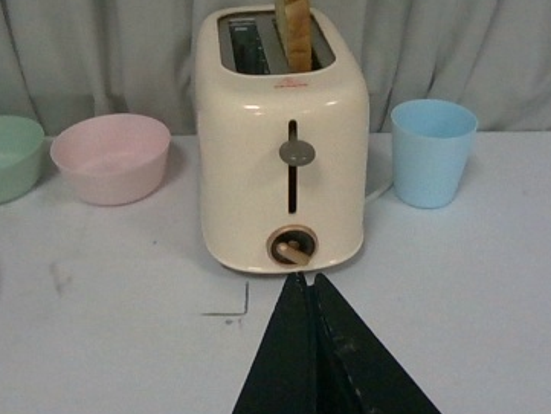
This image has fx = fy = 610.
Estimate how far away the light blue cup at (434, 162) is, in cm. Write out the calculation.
Actual size ≈ 10.3 cm
Edges: (434, 100), (434, 208)
Apparent size = 208 - 100 = 108 px
Distance = focal length · actual size / apparent size = 610 · 10.3 / 108 = 58.2 cm
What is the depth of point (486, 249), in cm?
51.8
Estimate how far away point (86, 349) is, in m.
0.435
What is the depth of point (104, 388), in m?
0.406
